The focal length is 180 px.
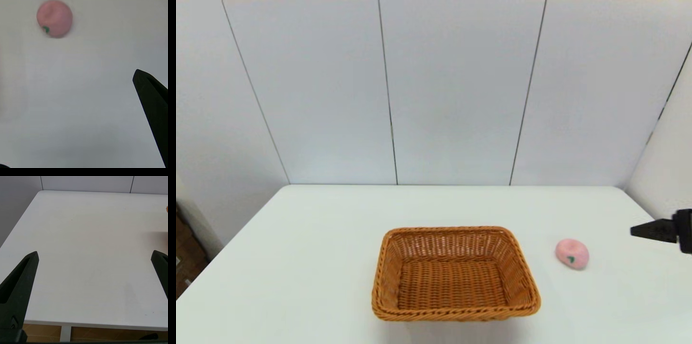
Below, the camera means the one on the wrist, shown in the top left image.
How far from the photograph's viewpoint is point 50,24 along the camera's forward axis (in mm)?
327

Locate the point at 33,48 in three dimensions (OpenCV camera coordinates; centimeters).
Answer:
(-10.3, -7.2, 35.4)

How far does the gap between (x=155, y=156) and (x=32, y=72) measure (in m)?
0.28

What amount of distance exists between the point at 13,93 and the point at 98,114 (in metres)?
0.17

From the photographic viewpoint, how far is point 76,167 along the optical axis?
33.8 cm

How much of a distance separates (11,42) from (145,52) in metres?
0.27

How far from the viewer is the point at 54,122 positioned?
13.48 inches

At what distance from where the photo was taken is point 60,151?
1.108ft

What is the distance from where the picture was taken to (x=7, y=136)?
1.081 feet

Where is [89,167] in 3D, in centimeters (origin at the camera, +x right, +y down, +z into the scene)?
(1.0, 15.6, 34.0)

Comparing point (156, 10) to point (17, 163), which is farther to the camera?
point (156, 10)

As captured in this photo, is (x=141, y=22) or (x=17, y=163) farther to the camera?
(x=141, y=22)

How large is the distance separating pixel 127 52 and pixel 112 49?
0.096 feet

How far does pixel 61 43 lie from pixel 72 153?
21.7cm

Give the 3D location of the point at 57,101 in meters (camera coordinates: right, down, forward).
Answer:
(-0.053, 0.035, 0.347)

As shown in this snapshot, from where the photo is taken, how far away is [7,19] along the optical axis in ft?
1.16

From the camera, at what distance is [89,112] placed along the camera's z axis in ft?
1.15

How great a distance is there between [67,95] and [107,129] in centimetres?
9.9

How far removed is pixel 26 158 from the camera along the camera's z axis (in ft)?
1.08

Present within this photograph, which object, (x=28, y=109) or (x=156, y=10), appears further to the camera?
(x=156, y=10)

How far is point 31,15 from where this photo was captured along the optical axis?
361mm
